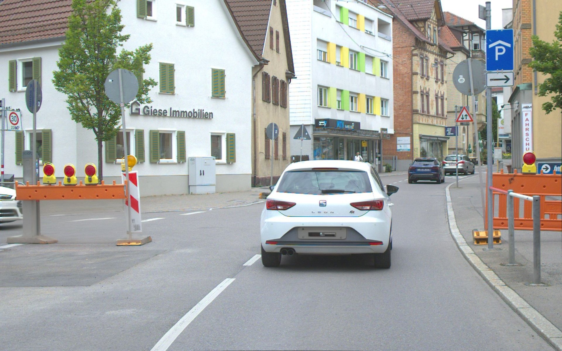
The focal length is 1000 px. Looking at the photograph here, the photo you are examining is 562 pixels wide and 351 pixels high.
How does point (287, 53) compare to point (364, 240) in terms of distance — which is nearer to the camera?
point (364, 240)

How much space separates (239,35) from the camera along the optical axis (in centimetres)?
4006

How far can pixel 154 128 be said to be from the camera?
36.2 m

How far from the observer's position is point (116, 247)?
56.3 feet

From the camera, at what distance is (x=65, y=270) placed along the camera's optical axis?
1358cm

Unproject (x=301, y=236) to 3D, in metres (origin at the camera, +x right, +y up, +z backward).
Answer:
(0.28, -0.80, -12.44)

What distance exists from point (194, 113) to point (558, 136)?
15368 mm

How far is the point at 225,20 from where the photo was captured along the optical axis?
3937 cm

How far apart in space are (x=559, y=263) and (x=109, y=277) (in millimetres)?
5973

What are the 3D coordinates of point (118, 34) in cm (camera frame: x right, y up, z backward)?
(-505, 431, -3158)

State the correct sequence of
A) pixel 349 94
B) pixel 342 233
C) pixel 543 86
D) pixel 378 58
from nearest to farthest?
pixel 342 233
pixel 543 86
pixel 349 94
pixel 378 58

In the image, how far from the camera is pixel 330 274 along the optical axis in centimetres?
1279

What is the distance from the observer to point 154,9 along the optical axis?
118 ft

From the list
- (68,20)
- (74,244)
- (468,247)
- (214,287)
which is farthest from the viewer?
(68,20)

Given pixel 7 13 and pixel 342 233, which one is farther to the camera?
pixel 7 13

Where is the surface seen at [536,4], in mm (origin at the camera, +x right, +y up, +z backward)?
(10829, 6994, -42134)

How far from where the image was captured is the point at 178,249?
16228 millimetres

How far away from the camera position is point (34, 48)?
34723 millimetres

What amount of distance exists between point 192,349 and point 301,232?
4767mm

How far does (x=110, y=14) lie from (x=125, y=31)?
1.33 meters

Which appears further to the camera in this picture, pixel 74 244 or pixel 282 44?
pixel 282 44

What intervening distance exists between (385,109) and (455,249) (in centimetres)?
6131

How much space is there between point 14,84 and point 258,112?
33.3 ft
